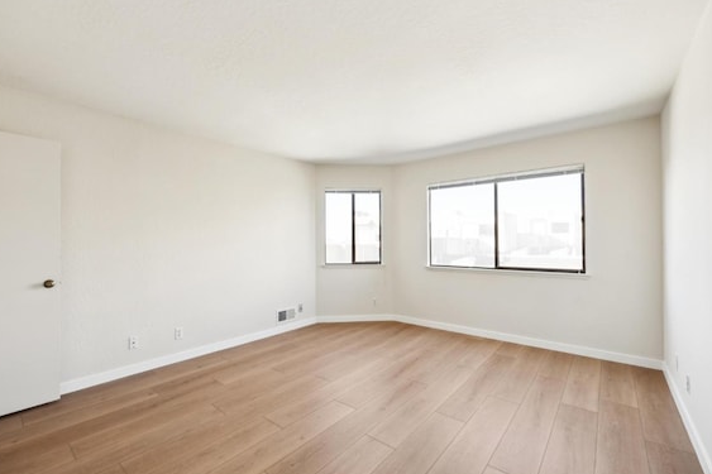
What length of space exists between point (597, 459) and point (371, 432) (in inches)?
53.2

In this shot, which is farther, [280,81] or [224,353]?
[224,353]

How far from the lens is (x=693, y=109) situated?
200 cm

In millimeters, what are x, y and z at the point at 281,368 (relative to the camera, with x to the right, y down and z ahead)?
(-782, 1358, 3139)

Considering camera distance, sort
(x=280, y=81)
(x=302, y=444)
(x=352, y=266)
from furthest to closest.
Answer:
1. (x=352, y=266)
2. (x=280, y=81)
3. (x=302, y=444)

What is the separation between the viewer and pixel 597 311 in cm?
344

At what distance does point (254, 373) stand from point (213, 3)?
297 cm

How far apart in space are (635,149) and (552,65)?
6.08 feet

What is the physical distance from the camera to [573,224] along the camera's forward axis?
3.62 meters

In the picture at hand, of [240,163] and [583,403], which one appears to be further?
[240,163]

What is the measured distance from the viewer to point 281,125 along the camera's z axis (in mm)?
3244

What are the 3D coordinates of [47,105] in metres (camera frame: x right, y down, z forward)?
(-2.65, -1.13, 2.52)

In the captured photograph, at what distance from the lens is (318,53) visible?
1.99 metres

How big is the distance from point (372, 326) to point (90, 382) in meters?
3.30

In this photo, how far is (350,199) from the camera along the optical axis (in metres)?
5.03

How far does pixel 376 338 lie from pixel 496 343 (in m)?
1.51

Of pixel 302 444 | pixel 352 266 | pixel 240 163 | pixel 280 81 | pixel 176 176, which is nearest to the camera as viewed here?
pixel 302 444

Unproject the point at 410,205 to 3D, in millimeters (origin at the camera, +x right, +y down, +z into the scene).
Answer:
(840, -499, 4875)

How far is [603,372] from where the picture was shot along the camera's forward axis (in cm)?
309

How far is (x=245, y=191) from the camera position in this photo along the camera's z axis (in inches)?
158

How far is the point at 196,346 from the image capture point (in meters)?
3.47

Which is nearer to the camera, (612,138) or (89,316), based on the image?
(89,316)

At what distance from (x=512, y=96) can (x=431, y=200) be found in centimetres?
218
